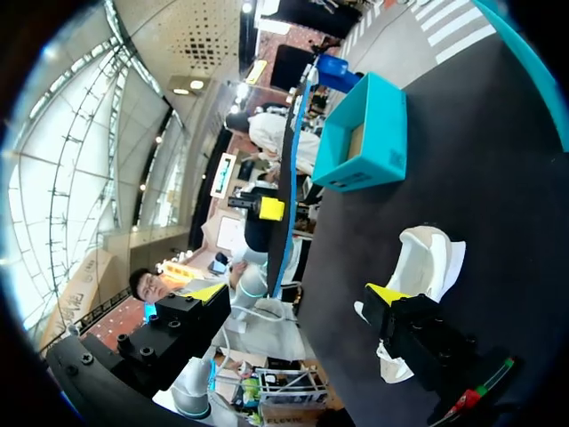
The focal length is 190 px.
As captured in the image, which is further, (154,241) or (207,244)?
(207,244)

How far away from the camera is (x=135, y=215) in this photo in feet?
13.595

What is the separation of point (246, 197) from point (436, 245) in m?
0.302

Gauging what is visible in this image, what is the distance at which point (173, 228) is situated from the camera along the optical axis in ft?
19.992

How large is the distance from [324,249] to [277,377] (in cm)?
191.7

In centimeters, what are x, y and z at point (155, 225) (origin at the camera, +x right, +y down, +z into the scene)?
(-493.2, 22.6, 514.8)

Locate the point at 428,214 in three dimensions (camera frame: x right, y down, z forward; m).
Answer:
(0.267, -0.009, 0.315)

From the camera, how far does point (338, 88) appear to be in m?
2.609

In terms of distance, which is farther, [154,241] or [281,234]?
[154,241]

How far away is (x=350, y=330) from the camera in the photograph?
45.4 cm

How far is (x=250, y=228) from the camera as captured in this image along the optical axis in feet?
1.024

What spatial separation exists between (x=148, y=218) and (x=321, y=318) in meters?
6.545

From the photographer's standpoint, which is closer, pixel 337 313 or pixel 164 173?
pixel 337 313

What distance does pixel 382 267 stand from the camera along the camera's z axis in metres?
0.419

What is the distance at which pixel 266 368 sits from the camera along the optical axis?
170.0 cm

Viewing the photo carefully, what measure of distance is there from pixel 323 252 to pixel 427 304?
74.0 centimetres

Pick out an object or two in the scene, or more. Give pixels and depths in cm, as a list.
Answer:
- shoe (427, 262): 22.8 cm
- insole (411, 269): 26.1 cm

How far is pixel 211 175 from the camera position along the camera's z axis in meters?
6.614
